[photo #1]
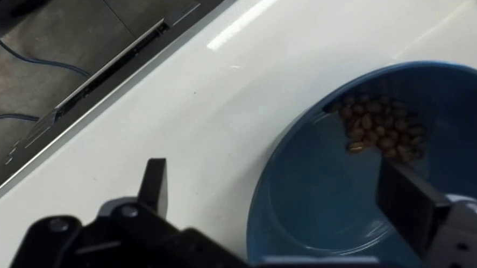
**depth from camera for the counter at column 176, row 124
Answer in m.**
About 0.249 meters.

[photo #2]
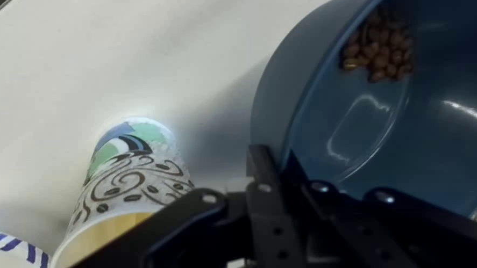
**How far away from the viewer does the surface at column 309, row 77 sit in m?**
About 0.140 meters.

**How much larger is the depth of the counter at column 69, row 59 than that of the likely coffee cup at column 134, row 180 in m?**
About 0.044 meters.

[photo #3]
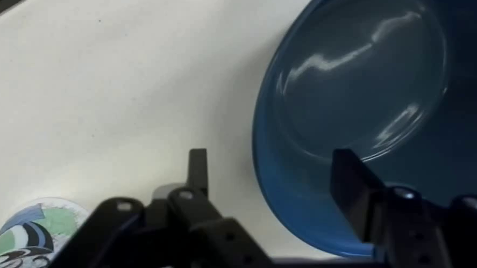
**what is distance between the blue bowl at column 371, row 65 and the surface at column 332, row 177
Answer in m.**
About 0.089 meters.

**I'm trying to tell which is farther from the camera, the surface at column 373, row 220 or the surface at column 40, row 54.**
The surface at column 40, row 54.

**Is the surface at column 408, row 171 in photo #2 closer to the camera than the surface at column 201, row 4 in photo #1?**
Yes.

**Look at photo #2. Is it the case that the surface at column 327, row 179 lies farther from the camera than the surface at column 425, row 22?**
Yes.

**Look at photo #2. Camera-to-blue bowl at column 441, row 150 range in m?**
About 0.235 meters.

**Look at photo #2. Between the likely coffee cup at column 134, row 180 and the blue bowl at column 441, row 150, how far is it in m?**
About 0.172 meters.

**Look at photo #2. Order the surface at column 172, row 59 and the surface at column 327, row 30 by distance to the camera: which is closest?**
The surface at column 327, row 30.

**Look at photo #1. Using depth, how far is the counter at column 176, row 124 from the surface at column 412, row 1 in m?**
About 0.171 meters.

